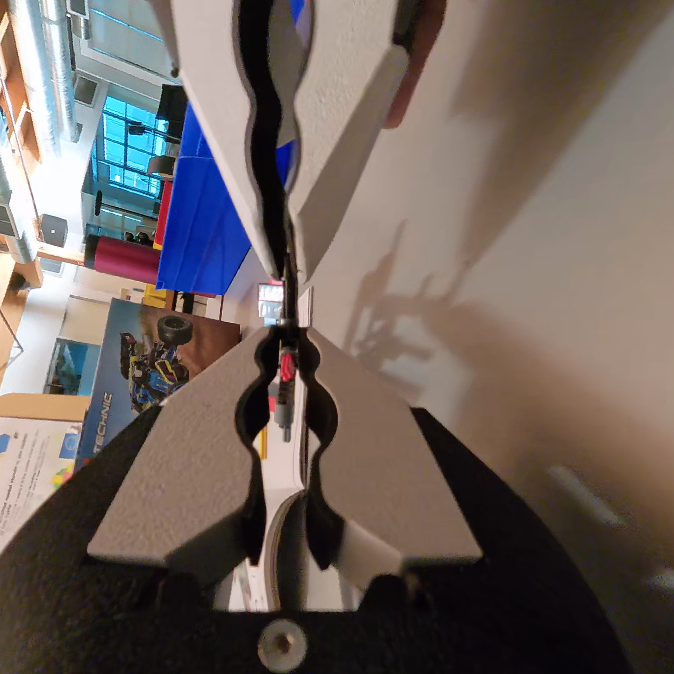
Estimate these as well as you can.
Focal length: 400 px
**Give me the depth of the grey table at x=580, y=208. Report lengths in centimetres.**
12.1

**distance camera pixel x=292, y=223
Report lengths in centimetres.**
11.9

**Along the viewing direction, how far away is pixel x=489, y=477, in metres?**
0.081

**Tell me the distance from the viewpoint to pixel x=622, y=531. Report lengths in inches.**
3.6

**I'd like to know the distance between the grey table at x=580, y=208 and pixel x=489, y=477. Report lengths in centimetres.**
8.1

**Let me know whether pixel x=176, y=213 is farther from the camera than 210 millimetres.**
Yep.

